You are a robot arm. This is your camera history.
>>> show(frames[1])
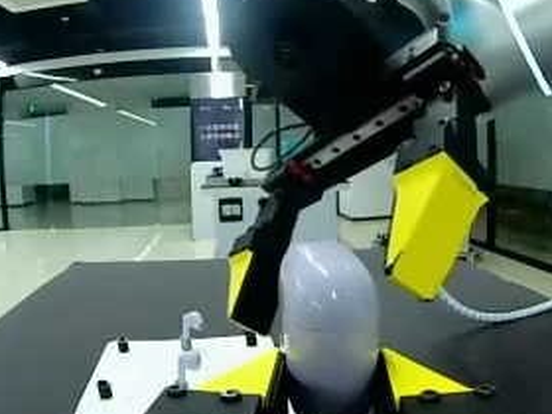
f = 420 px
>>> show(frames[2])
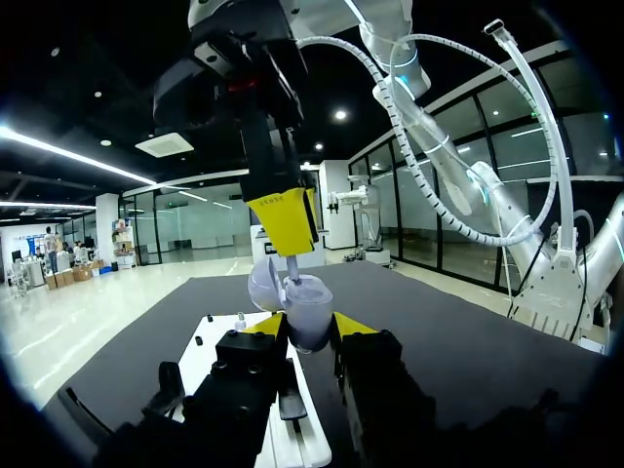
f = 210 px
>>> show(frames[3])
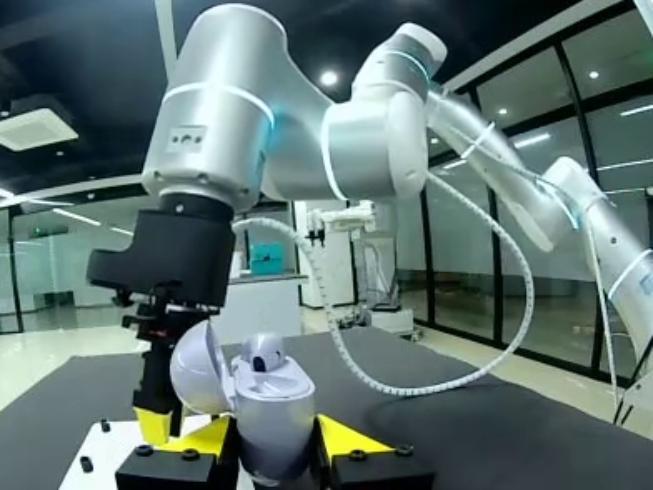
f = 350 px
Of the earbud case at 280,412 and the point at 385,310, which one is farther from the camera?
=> The point at 385,310
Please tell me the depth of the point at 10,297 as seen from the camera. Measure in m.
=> 3.51 metres
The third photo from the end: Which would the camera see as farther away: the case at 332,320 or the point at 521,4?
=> The point at 521,4
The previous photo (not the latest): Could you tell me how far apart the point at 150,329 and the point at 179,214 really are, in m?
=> 5.01 metres
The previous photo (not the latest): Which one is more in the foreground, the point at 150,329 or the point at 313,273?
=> The point at 150,329
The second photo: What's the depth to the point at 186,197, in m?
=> 4.25 metres
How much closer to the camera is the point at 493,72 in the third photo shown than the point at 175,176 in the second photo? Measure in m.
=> 1.79 metres
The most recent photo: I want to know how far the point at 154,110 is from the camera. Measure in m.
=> 3.08 metres
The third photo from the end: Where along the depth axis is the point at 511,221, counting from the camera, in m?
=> 2.93 metres
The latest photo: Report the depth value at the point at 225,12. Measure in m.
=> 0.26 metres
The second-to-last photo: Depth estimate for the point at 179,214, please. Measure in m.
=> 4.22 metres
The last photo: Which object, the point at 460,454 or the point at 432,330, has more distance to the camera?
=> The point at 432,330
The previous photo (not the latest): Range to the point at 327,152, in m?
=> 4.07 metres
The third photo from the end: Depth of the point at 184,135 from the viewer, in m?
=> 4.66 metres
